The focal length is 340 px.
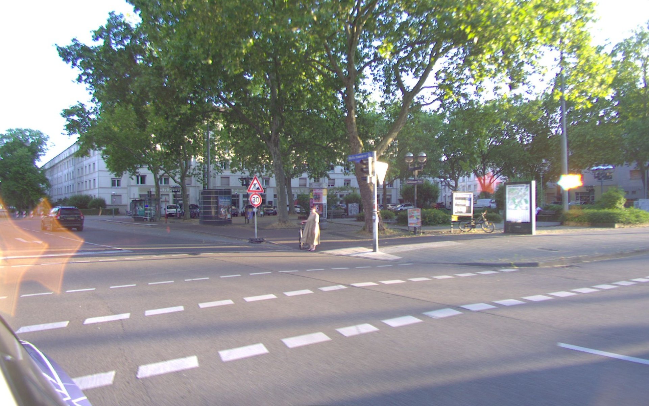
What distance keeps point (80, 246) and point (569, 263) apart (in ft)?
58.6

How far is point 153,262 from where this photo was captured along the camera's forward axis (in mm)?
9676

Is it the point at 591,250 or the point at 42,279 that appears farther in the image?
the point at 591,250

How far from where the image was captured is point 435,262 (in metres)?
9.41

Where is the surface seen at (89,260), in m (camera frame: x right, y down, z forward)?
(-7.06, 1.73, 10.33)

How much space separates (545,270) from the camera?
8278mm

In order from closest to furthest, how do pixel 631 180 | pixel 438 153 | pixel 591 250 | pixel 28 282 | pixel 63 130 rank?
pixel 28 282
pixel 591 250
pixel 63 130
pixel 438 153
pixel 631 180

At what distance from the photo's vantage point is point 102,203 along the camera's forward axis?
56.5 meters

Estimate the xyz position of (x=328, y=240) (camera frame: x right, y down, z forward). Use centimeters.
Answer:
(42, 169, 1515)

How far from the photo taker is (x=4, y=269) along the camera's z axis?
882 cm

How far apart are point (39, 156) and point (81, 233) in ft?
204

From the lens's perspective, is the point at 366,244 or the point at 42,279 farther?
the point at 366,244

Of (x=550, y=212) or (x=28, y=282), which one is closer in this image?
(x=28, y=282)

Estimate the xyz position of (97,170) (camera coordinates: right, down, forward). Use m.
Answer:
(-40.26, -5.48, 61.26)

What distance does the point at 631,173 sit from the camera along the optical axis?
188 feet

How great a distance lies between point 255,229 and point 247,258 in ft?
41.6

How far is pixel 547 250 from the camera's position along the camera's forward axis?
10.8m

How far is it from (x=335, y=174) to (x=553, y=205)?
157 feet

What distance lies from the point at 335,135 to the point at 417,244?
17.0m

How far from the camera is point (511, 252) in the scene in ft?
34.3

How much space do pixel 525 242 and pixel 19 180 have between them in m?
83.5

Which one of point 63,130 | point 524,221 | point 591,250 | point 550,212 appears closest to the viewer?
point 591,250

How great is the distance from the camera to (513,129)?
55279mm
